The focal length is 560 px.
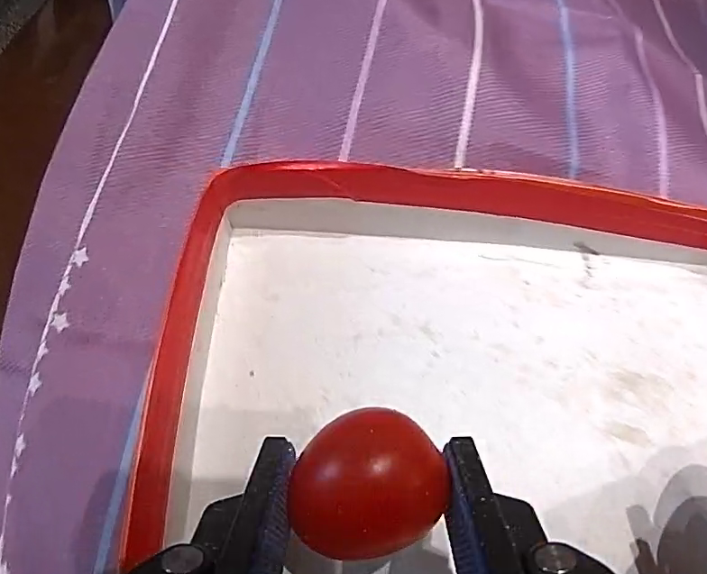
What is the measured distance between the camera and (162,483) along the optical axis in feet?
0.43

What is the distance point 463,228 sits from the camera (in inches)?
7.19

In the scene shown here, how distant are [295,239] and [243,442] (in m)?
0.07

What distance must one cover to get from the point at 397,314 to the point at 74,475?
11.3 centimetres

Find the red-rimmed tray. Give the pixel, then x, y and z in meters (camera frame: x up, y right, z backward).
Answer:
(463, 186), at (0.032, 0.034, -0.169)

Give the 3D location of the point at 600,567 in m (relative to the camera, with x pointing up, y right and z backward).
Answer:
(-0.042, 0.037, -0.070)

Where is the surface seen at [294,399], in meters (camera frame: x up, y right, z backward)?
(-0.033, -0.017, -0.159)

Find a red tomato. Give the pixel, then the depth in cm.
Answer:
[370, 494], 9.8 cm

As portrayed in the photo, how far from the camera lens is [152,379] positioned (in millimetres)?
131

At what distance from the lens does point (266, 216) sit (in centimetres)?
18.1

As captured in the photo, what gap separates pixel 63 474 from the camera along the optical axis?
0.481ft

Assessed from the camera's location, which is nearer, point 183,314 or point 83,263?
point 183,314

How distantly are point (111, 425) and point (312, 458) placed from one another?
0.08m

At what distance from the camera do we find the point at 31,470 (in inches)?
5.79

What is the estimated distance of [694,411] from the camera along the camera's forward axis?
158mm

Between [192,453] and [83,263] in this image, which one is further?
[83,263]

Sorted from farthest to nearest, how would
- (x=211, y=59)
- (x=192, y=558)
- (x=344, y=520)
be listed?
(x=211, y=59), (x=344, y=520), (x=192, y=558)

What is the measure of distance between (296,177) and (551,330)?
3.72 inches

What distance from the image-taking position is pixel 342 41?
0.659 ft
